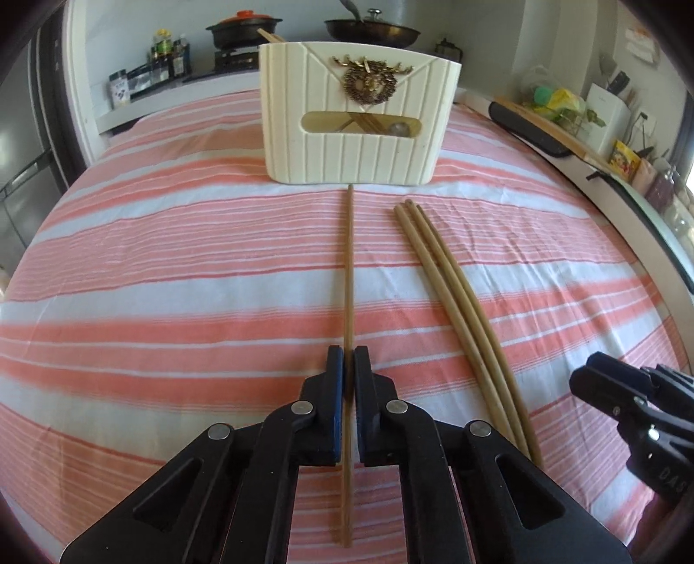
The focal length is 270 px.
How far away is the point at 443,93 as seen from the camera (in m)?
0.16

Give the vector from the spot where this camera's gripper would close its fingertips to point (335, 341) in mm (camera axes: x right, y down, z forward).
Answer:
(-5, -8, 2)

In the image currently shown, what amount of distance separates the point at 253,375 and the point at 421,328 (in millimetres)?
90

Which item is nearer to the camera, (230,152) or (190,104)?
(230,152)

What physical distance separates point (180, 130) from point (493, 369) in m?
0.49

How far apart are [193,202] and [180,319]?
11.7 cm

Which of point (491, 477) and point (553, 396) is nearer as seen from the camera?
point (491, 477)

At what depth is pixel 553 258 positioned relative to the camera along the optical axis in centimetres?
19.2

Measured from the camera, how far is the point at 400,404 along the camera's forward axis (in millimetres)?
75

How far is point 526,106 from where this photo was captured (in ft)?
1.92

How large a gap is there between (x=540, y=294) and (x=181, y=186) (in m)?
0.33

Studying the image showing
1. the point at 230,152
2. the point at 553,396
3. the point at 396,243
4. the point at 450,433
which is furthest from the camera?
the point at 230,152

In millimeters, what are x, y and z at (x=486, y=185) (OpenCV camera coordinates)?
(159, -114, 255)

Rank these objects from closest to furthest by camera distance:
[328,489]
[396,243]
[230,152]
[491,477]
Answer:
[491,477] < [328,489] < [396,243] < [230,152]

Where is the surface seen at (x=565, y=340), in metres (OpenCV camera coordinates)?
(0.157, 0.038, 0.140)

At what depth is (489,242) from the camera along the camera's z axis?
19.2cm

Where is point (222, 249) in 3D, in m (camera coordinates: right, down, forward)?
(-0.082, -0.025, 0.164)

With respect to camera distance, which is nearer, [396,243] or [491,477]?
[491,477]

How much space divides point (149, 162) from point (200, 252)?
222mm

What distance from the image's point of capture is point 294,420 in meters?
0.07

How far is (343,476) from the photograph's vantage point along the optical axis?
0.09 metres

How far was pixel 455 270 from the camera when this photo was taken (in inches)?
6.57

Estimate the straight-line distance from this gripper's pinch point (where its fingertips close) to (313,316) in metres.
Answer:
0.03

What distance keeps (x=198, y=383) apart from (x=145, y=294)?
0.248ft

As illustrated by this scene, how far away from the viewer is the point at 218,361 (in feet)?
0.39

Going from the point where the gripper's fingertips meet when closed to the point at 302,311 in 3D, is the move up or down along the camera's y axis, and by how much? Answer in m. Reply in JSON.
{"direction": "up", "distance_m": 0.022}

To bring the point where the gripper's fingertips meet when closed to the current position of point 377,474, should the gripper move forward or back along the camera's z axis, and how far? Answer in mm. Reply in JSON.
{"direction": "back", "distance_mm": 38}
